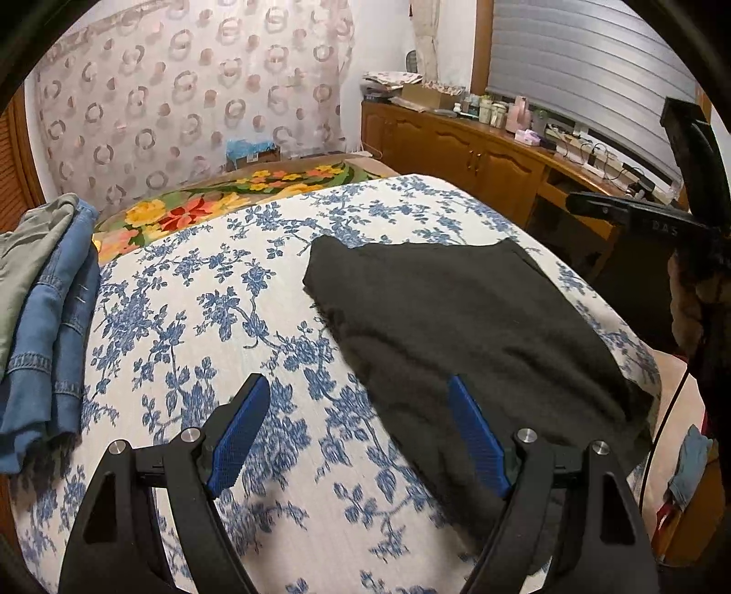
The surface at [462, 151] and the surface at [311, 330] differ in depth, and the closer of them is the surface at [311, 330].
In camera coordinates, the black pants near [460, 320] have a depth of 19.6 cm.
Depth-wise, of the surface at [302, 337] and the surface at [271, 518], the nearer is the surface at [271, 518].
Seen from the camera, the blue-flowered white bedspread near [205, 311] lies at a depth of 20.4 cm.
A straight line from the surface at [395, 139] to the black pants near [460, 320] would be 184.9 cm long.
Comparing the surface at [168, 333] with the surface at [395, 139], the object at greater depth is the surface at [395, 139].
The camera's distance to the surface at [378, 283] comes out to 21.1 cm.
